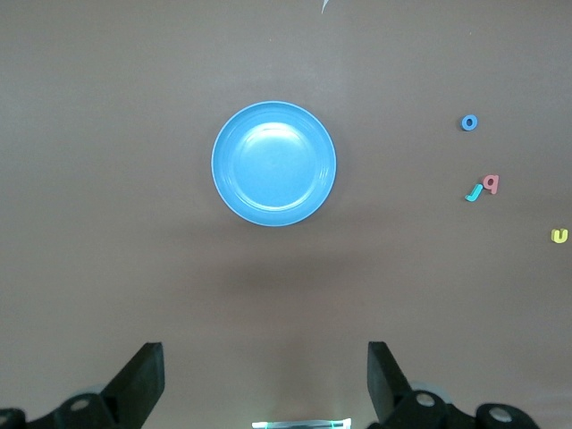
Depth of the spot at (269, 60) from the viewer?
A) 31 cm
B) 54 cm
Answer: B)
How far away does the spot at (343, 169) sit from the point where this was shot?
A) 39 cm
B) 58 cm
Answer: B)
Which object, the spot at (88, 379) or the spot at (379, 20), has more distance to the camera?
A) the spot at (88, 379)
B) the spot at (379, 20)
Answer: A)
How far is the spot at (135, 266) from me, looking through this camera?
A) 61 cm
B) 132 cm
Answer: A)
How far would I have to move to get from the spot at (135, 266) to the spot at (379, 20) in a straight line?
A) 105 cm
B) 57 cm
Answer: B)
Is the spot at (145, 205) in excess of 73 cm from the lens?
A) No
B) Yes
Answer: A)
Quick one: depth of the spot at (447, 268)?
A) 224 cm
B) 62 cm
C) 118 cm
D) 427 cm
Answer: B)
